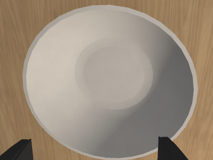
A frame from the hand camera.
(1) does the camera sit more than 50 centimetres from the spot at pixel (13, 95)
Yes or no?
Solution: no
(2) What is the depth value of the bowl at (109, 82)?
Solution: about 21.2 centimetres
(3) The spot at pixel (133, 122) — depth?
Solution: about 21.6 centimetres
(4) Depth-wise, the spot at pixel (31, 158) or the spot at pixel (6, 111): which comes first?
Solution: the spot at pixel (31, 158)
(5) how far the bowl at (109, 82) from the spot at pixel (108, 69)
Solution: about 1.4 centimetres
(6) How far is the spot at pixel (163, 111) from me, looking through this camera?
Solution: about 19.9 centimetres
